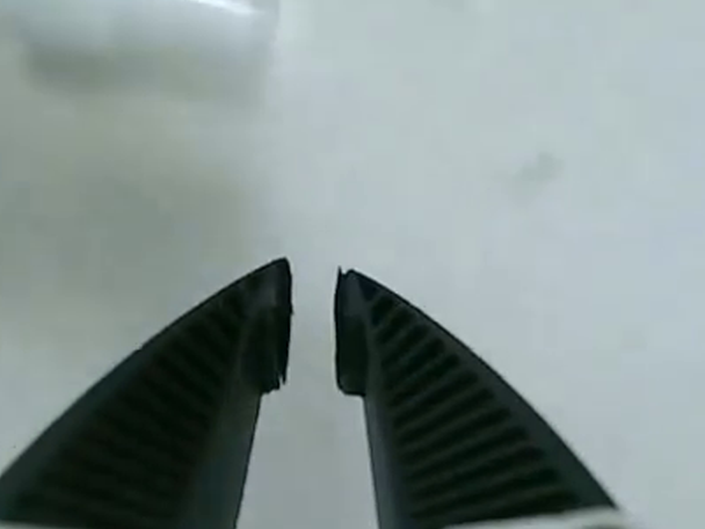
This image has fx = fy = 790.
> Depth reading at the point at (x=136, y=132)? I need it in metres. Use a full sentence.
The z-distance from the camera to the point at (x=136, y=132) is 0.16 metres.
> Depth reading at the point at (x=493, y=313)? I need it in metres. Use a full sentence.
The z-distance from the camera to the point at (x=493, y=313) is 0.18 metres.
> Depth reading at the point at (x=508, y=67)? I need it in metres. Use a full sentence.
The z-distance from the camera to the point at (x=508, y=67) is 0.16 metres.
